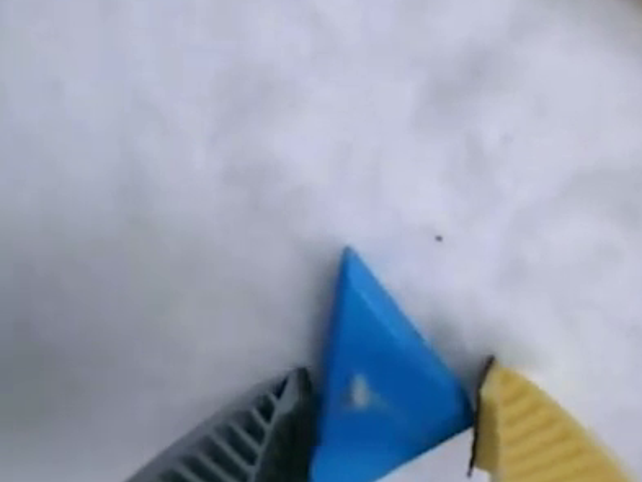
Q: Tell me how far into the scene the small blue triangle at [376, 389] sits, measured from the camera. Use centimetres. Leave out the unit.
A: 11.2
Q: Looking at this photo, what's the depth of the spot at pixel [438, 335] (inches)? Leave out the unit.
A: 4.6
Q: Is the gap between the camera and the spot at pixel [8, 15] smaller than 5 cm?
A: no
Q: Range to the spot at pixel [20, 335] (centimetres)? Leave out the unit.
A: 11.9
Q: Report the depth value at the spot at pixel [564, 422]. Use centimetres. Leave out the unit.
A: 10.5
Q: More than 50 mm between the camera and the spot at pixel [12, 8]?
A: yes
